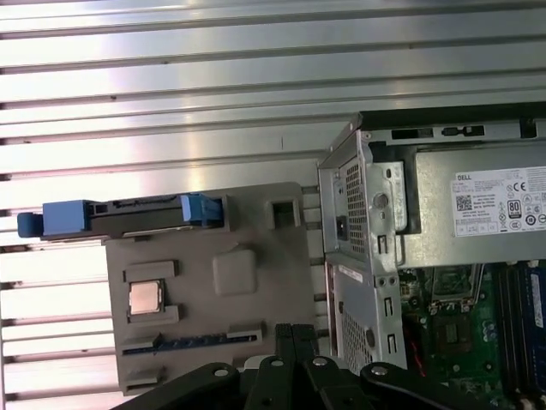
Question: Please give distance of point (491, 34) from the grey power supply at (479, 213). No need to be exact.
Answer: ~12 in

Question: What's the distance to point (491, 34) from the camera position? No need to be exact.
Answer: ~16 in

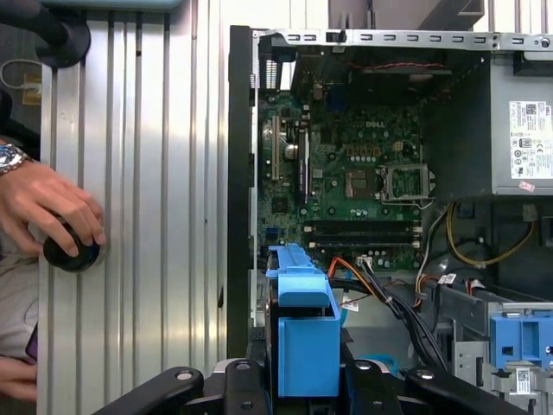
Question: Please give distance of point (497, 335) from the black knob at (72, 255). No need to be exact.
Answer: ~19 in

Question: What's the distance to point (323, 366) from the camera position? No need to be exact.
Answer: ~4 in

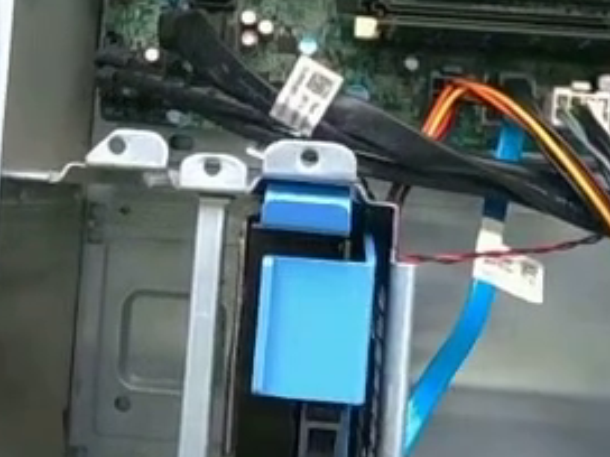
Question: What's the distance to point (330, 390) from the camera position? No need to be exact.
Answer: ~7 in

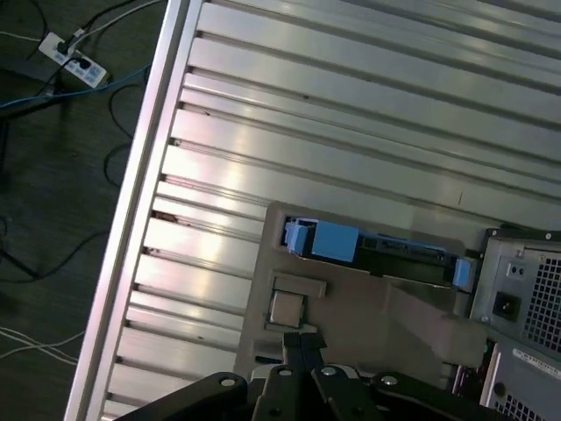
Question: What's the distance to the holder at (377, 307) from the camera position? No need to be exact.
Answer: ~14 in

